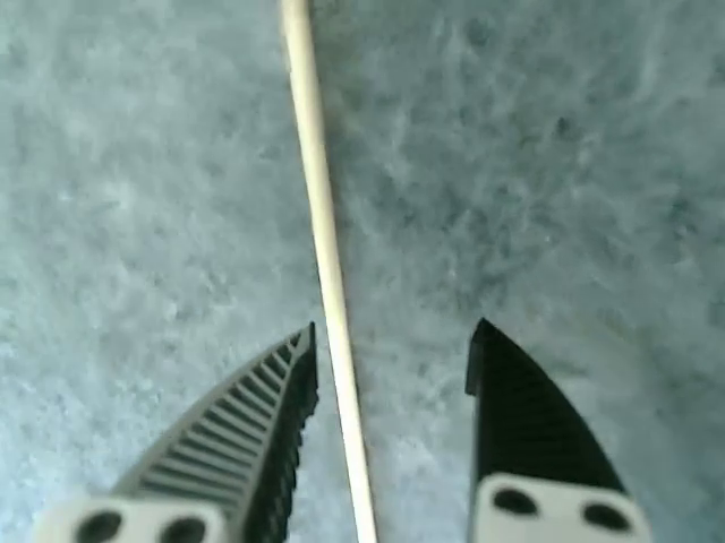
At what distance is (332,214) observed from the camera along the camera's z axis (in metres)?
0.146

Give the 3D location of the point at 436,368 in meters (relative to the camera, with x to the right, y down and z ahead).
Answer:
(0.023, 0.029, 0.157)

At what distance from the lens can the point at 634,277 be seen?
139mm

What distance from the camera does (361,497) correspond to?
17.8 centimetres

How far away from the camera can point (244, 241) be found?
0.156m

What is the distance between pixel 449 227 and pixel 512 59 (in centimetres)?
4.5

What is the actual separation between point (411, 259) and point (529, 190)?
0.120ft

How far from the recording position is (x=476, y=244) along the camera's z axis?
14.2 cm

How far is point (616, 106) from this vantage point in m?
0.125

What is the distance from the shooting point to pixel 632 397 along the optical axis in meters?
0.151

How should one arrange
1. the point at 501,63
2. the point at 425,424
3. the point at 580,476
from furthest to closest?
the point at 425,424 → the point at 501,63 → the point at 580,476

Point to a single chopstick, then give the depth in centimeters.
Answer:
[322, 215], 14.7 centimeters

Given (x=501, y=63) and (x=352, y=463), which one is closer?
(x=501, y=63)

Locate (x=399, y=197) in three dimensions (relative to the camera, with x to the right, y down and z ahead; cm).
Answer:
(1.0, -2.2, 14.1)

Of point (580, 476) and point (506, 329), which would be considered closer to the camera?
point (580, 476)

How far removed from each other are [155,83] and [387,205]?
0.073 meters

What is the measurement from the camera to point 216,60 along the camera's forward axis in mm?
139

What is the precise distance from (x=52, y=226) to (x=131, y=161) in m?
0.037
